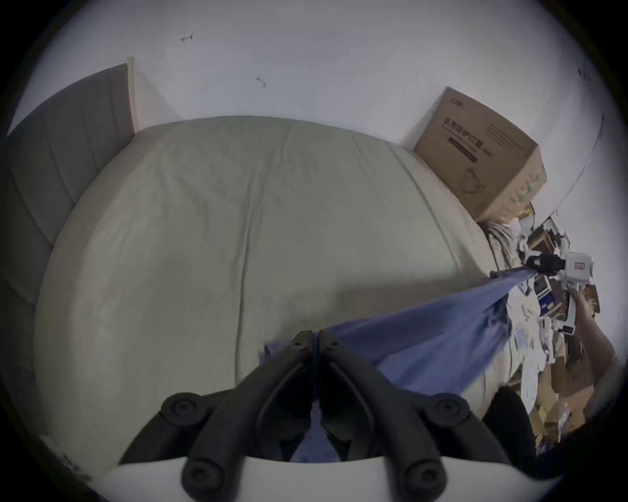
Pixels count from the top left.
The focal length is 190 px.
Question: how far away is point column 348, row 137 from the camera in this shot
I need it in cm.
Answer: 70.0

Question: I'd like to know the distance between point column 237, row 325 and point column 241, row 192. I need it in cm.
Answer: 25.7

Question: Can you tell how far point column 376, row 181 is from the camera? I need it in cm.
Answer: 50.8

Question: Point column 349, row 162 is how far from point column 348, row 137? I need it in cm.
Answer: 27.5

Question: What's the z-distance of point column 241, row 192 from the camera? I need it in cm.
Answer: 34.4

Question: In terms of distance from the camera, by what margin does point column 349, row 162 exceed point column 237, row 325? I need it in cm.
Answer: 32.6

